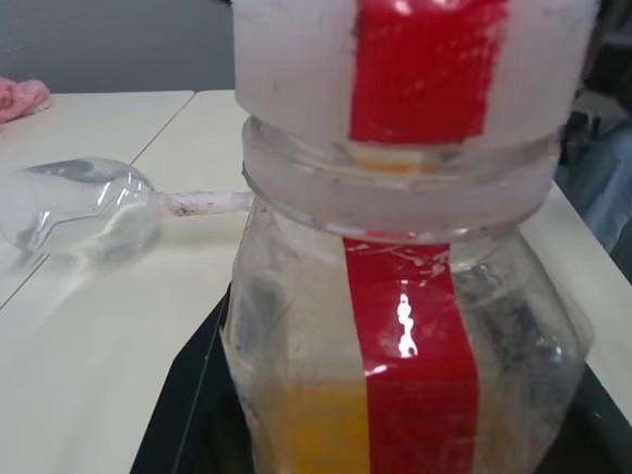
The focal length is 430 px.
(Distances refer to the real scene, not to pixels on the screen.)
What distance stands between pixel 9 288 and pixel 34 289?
0.016 metres

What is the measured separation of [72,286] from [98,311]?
3.4cm

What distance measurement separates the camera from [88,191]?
0.908 feet

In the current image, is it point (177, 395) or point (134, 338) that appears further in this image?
point (134, 338)

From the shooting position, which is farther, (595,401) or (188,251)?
(188,251)

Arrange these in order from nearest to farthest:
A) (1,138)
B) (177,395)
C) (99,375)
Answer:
(177,395) < (99,375) < (1,138)

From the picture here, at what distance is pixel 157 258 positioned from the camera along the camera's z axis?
0.989 feet

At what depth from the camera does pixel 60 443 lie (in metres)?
0.198

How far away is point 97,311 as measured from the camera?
0.868ft

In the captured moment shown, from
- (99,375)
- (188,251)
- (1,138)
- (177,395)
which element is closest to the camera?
(177,395)

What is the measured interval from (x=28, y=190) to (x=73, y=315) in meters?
0.086

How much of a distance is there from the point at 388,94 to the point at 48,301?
0.918ft

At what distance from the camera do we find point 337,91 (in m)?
0.072

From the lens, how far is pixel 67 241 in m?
0.283

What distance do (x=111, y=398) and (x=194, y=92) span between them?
0.507 m

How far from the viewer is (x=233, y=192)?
0.941ft

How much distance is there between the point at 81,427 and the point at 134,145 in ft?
1.104

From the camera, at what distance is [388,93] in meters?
0.070

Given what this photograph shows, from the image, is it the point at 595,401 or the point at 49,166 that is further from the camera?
the point at 49,166

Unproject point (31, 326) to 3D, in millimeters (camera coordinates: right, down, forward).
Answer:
(-171, 54, 259)

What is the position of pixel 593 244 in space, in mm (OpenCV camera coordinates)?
(211, 5, 321)

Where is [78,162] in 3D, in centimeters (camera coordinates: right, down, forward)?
(-15.5, -4.9, 28.0)

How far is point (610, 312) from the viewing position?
24.3 centimetres
